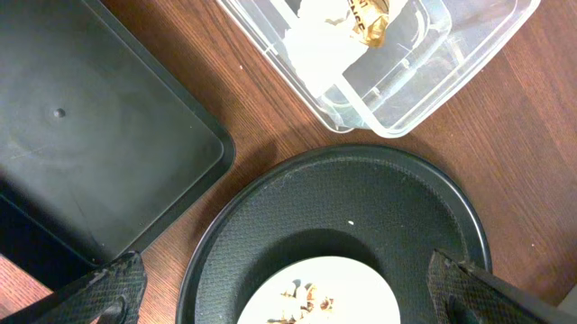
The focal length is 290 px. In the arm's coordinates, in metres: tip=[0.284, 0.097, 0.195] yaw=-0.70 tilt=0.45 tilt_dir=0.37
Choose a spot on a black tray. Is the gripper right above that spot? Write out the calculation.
Black tray: pixel (355, 202)
Where the gripper would land: (241, 183)
Gap right in the image ≈ 0.124 m
Gap up in the image ≈ -0.022 m
Image right, in the arm's axes = (cos(yaw), sin(yaw)) = (cos(-0.70), sin(-0.70)) = (0.765, -0.644)
Image up, in the arm's axes = (-sin(yaw), cos(yaw)) = (0.644, 0.765)
Move = gap right · image right + gap up · image up = 0.124 · (0.765, -0.644) + (-0.022) · (0.644, 0.765) = (0.081, -0.097) m
Goal = tip + move = (0.284, 0.097) + (0.081, -0.097) = (0.365, 0.000) m
Length of the move = √(0.081² + (-0.097)²) = 0.126 m
Lined up (within 0.02 m)? 0.126 ≥ 0.02, so no
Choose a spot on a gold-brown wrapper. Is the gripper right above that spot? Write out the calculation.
Gold-brown wrapper: pixel (365, 17)
Where the gripper would land: (241, 183)
Gap right in the image ≈ 0.108 m
Gap up in the image ≈ 0.158 m
Image right, in the arm's axes = (cos(yaw), sin(yaw)) = (cos(-0.70), sin(-0.70)) = (0.765, -0.644)
Image up, in the arm's axes = (-sin(yaw), cos(yaw)) = (0.644, 0.765)
Move = gap right · image right + gap up · image up = 0.108 · (0.765, -0.644) + 0.158 · (0.644, 0.765) = (0.184, 0.051) m
Goal = tip + move = (0.284, 0.097) + (0.184, 0.051) = (0.468, 0.148) m
Length of the move = √(0.184² + 0.051²) = 0.191 m
Lined up (within 0.02 m)? 0.191 ≥ 0.02, so no
